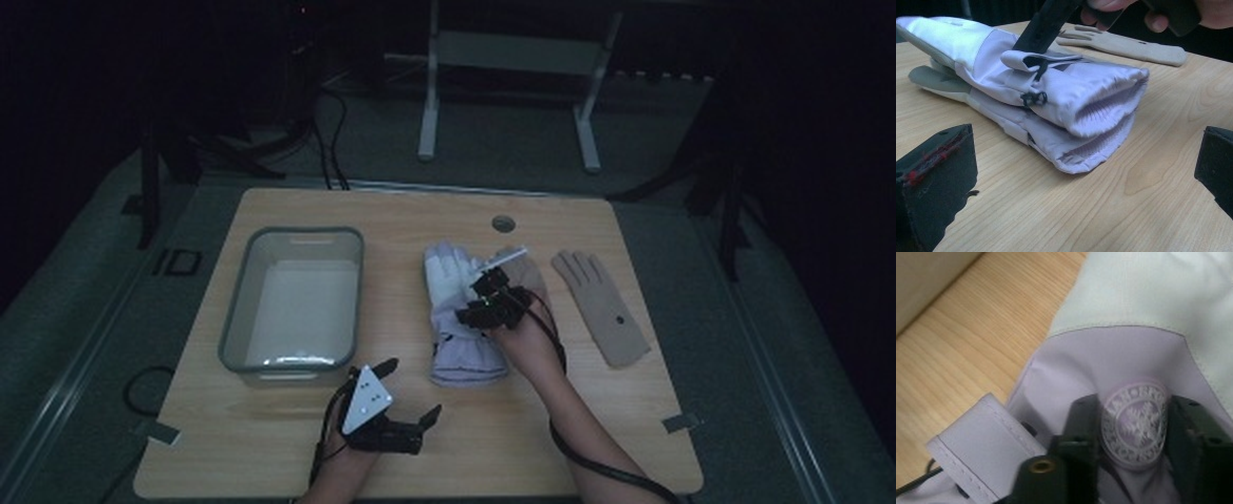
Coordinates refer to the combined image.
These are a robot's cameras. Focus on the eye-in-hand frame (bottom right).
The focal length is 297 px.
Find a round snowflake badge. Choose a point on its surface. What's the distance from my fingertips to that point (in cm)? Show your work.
Where the fingertips would meet: pixel (1128, 424), depth ≈ 11.2 cm
Round snowflake badge: pixel (1133, 423), depth ≈ 9.9 cm
Ahead = object depth − fingertip depth = 9.9 − 11.2 = -1.3 cm
Right of the fingertips ≈ 0.1 cm
Down from the fingertips ≈ -0.1 cm
Straight-line distance = √(ahead² + right² + down²) = √((-1.3)² + 0.1² + (-0.1)²) = 1.3 cm
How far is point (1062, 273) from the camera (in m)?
0.205
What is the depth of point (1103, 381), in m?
0.111
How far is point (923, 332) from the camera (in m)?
0.203
